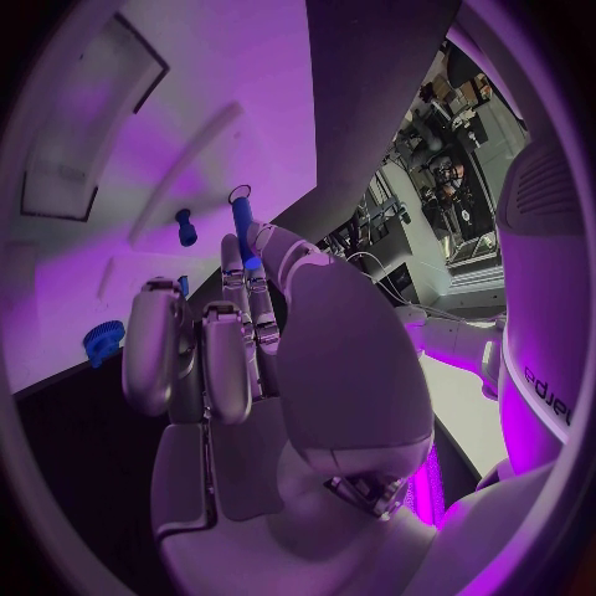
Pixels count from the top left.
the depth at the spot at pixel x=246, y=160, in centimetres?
10.7 cm.
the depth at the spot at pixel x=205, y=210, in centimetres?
12.0 cm.
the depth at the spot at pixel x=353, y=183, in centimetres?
29.5 cm.
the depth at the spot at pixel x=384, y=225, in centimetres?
125.2 cm.
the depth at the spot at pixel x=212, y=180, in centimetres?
10.0 cm.
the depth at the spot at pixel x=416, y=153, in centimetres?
146.1 cm.
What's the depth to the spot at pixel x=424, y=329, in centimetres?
35.3 cm.
